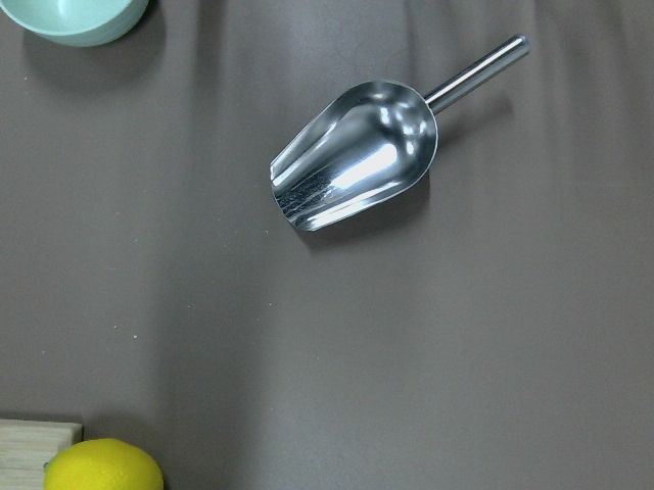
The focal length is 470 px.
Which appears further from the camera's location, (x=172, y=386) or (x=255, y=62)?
(x=255, y=62)

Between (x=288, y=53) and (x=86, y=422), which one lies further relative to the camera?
(x=288, y=53)

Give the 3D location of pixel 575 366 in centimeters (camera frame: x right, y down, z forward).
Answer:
(20.6, 10.3, 39.3)

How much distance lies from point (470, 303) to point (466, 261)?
0.04 meters

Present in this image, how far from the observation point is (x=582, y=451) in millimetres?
384

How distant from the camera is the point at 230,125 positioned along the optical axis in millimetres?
427

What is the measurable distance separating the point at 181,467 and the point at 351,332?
17.7cm

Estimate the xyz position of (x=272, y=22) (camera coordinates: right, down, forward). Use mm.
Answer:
(-52, -206, 440)

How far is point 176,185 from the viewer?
0.42 metres

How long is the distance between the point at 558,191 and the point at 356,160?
0.594ft

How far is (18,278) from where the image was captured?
0.41 m

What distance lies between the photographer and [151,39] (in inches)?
17.29

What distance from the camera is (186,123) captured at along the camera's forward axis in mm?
427

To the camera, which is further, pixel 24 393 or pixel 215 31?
pixel 215 31

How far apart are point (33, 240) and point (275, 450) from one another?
0.913ft

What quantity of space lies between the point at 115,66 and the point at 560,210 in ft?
1.38

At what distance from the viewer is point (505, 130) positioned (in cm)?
42.1

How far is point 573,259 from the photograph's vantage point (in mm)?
405

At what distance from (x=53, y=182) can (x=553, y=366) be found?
462mm

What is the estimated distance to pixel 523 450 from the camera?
1.262 feet

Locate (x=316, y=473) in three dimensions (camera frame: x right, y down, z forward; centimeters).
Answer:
(-1.0, 18.7, 38.5)
